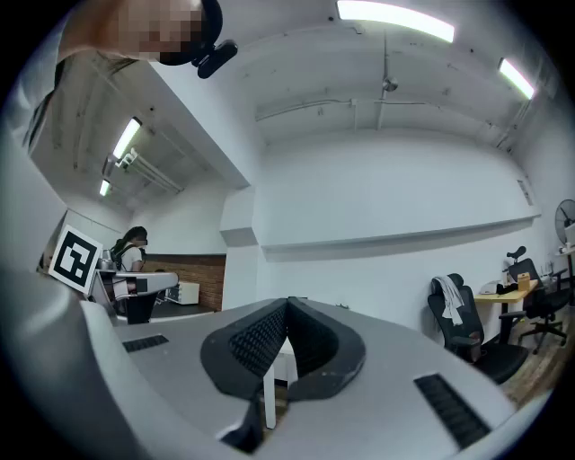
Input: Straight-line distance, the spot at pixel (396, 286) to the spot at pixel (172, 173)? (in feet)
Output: The estimated distance from the spot at pixel (172, 173) to the spot at pixel (396, 286) is 14ft.
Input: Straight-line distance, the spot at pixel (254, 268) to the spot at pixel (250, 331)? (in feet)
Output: The estimated distance from the spot at pixel (250, 331) to the spot at pixel (254, 268) is 4ft.
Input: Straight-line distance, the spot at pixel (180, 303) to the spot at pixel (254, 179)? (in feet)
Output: The estimated distance from the spot at pixel (254, 179) to the spot at pixel (180, 303) is 6ft.
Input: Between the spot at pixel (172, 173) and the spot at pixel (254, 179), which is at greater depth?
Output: From the camera's viewpoint, the farther of the spot at pixel (172, 173) and the spot at pixel (254, 179) is the spot at pixel (172, 173).
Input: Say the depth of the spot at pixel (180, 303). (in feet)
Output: The z-distance from the camera to the spot at pixel (180, 303) is 4ft.
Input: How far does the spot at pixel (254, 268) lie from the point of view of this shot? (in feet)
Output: The spot at pixel (254, 268) has a depth from the camera of 4ft.
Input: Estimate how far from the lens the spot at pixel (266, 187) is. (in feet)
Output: The spot at pixel (266, 187) appears at a camera distance of 5ft.
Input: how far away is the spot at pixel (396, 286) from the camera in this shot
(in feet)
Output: The camera sees the spot at pixel (396, 286) at a depth of 3ft.
